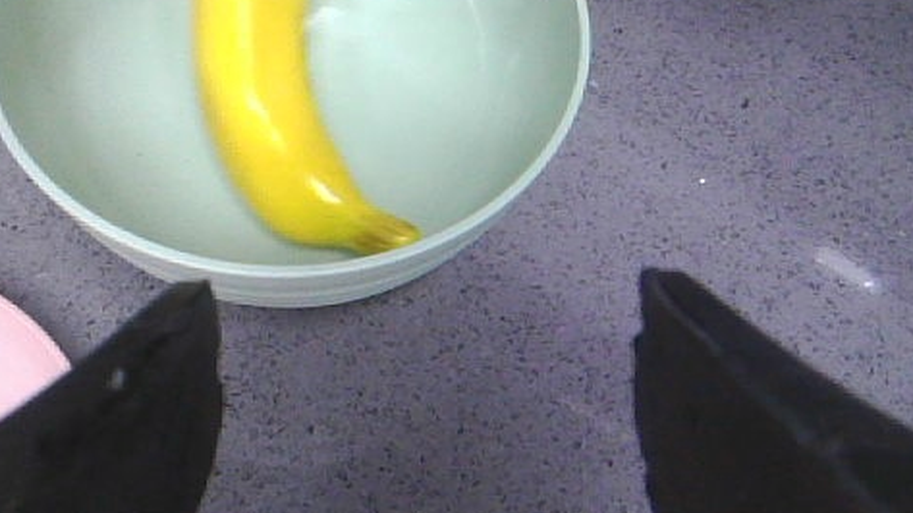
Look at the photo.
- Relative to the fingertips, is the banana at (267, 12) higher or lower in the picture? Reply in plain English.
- The banana at (267, 12) is higher in the picture.
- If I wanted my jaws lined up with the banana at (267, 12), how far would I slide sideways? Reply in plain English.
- It comes to 5.2 centimetres to the left.
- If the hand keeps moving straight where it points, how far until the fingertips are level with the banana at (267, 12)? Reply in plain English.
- 22.7 centimetres in the pointing direction.
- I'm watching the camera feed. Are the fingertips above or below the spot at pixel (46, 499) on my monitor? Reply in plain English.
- In the picture, the fingertips are above the spot at pixel (46, 499).
